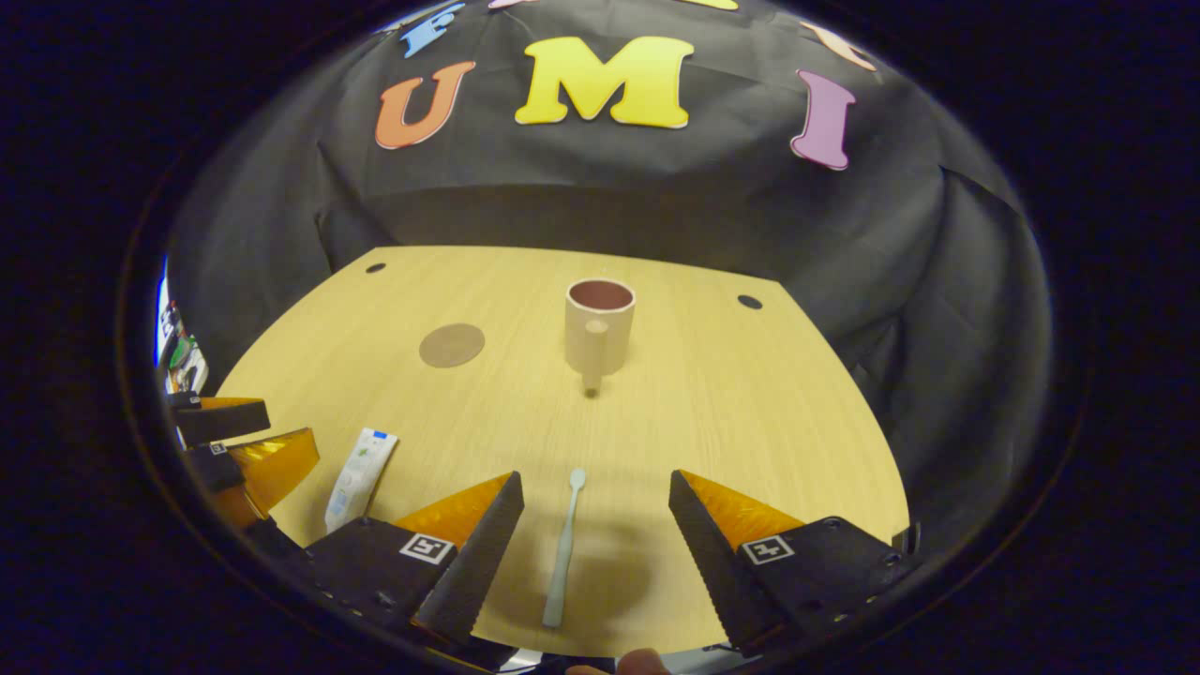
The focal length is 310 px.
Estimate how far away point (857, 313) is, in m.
0.589
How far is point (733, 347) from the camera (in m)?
0.425
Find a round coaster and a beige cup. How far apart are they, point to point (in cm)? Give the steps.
Round coaster: pixel (452, 345), depth ≈ 39.2 cm
Beige cup: pixel (602, 301), depth ≈ 36.2 cm
Gap across the image ≈ 21.2 cm
Depth gap = 39.2 - 36.2 = 3.0 cm
Straight-line distance = sqrt(gap across the image^2 + depth gap^2) = sqrt(21.2^2 + 3.0^2) = 21.4 cm
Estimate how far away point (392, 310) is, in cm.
45.0
